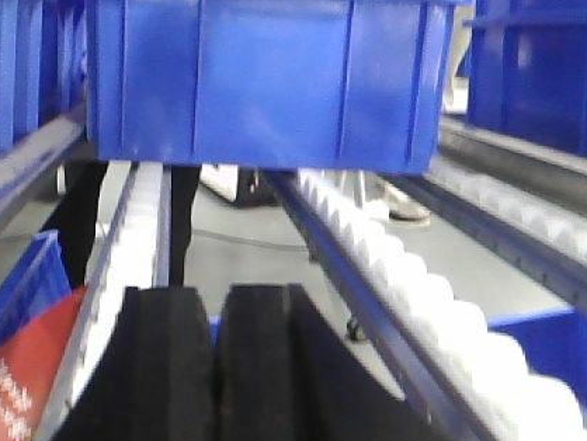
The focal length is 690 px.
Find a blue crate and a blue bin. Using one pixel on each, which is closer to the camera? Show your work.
Blue crate: pixel (221, 68), depth ≈ 63.3 cm
Blue bin: pixel (563, 27), depth ≈ 80.1 cm
Compare the depths: 63.3 < 80.1
Closer to the camera: blue crate
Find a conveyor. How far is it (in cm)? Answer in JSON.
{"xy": [361, 259], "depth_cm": 43.1}
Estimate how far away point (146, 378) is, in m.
0.090
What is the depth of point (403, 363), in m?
0.332
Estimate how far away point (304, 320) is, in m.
0.106
